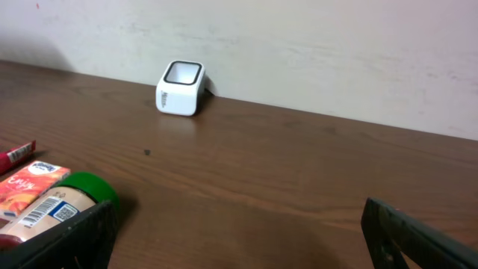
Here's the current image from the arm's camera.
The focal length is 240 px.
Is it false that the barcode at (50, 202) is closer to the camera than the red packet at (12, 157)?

no

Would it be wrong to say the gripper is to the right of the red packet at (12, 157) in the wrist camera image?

no

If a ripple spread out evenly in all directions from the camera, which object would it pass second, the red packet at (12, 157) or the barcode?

the red packet

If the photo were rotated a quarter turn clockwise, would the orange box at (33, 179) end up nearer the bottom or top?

top

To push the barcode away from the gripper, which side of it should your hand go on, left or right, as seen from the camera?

right

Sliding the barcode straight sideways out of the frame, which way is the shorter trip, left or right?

left

